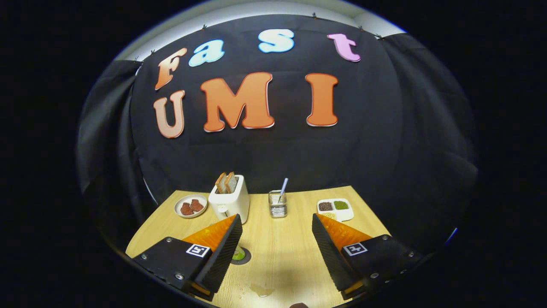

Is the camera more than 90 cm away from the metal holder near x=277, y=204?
no
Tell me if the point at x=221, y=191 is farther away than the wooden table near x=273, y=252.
yes
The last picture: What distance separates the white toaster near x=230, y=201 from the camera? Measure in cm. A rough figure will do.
43 cm
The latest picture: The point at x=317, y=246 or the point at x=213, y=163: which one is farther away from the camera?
the point at x=213, y=163
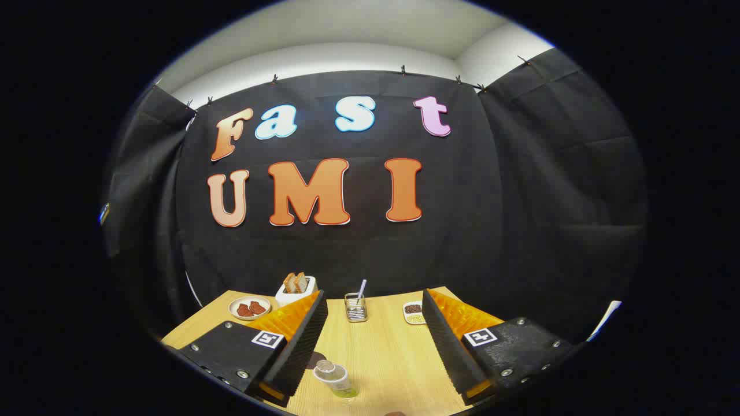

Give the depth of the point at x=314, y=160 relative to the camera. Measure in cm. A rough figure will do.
71 cm
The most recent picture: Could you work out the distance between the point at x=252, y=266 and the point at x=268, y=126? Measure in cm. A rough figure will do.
75 cm
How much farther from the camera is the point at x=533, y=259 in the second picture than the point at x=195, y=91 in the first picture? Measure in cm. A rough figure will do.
11 cm
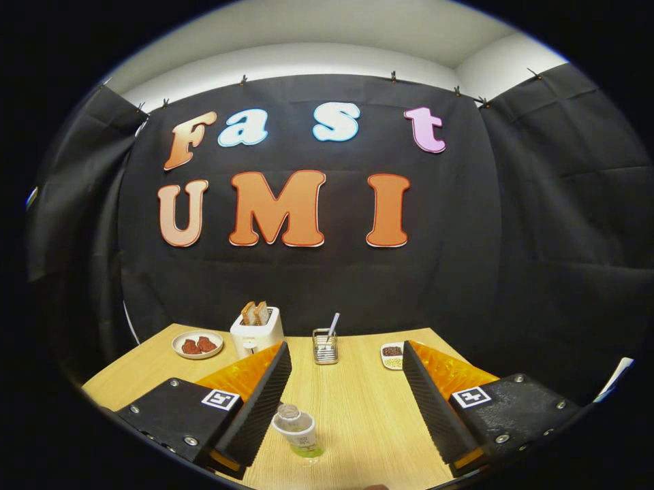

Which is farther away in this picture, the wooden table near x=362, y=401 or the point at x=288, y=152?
the point at x=288, y=152
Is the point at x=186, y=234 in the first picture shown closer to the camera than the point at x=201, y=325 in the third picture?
yes
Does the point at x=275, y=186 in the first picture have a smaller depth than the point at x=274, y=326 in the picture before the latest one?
no
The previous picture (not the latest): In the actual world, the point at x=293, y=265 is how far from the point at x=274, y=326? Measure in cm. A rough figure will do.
72 cm
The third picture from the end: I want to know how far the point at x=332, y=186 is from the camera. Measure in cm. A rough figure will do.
70 cm
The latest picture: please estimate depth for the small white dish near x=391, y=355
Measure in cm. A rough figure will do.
55 cm
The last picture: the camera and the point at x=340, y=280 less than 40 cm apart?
no
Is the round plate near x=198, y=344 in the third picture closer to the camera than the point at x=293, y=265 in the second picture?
yes
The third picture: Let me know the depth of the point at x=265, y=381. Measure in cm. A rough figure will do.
9 cm
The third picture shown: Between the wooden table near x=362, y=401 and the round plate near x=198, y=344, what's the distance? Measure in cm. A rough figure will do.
55 cm
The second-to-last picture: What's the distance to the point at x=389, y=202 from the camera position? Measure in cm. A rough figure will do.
74 cm
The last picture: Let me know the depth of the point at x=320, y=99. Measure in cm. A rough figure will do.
74 cm
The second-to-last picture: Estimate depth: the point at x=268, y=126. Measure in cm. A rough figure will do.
69 cm
